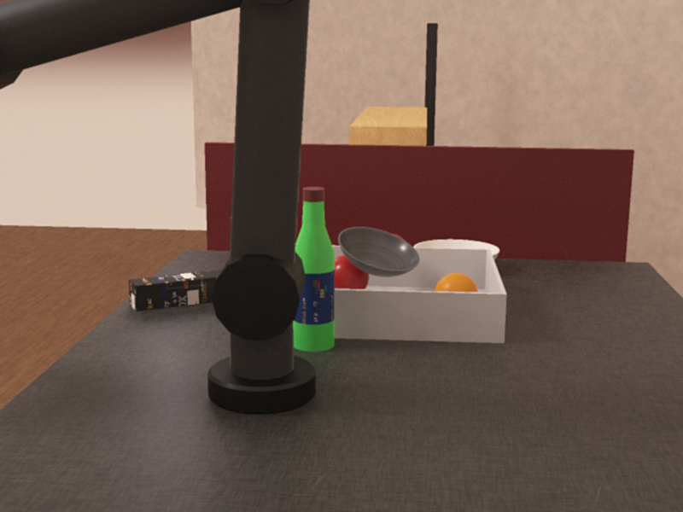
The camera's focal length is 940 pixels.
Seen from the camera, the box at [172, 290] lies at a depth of 1.56 meters.
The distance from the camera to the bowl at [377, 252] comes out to 1.62 meters.
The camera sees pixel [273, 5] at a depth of 1.04 meters.
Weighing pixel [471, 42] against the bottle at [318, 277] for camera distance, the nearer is the bottle at [318, 277].
